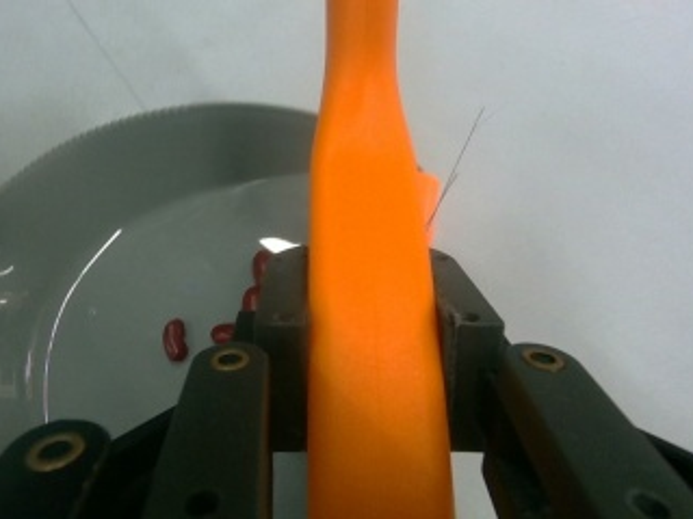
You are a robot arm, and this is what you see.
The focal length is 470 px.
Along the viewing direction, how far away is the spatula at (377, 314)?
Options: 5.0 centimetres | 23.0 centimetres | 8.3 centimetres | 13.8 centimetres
8.3 centimetres
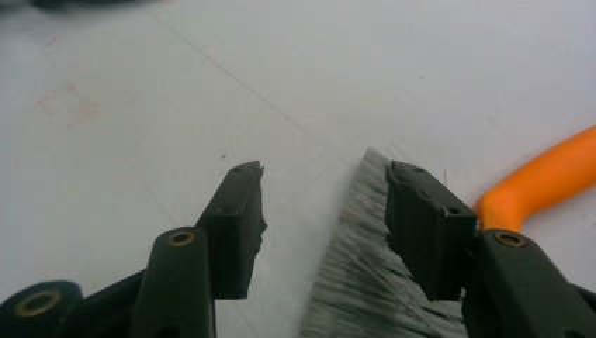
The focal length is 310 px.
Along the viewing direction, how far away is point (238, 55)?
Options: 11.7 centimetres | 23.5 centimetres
23.5 centimetres
